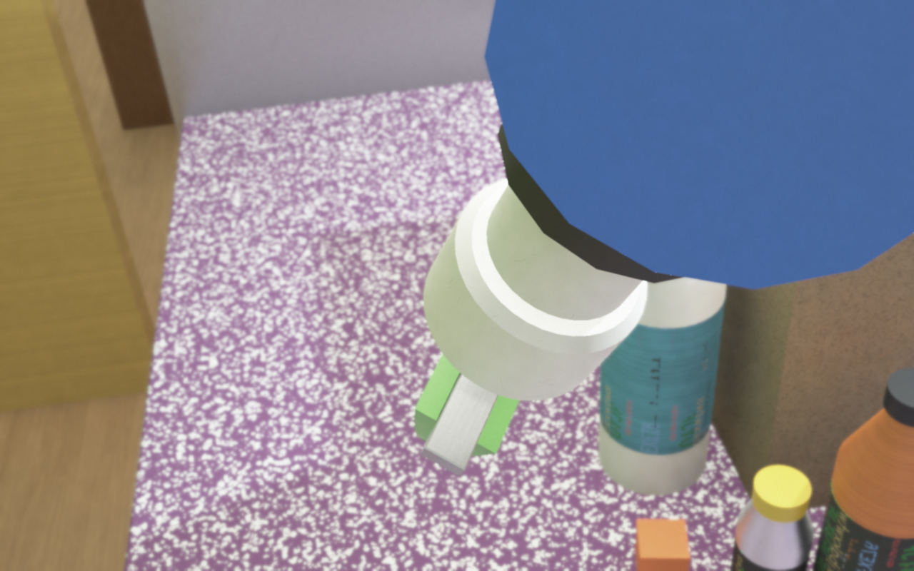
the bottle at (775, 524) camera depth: 592 mm.
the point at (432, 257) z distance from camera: 973 mm.
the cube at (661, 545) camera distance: 667 mm.
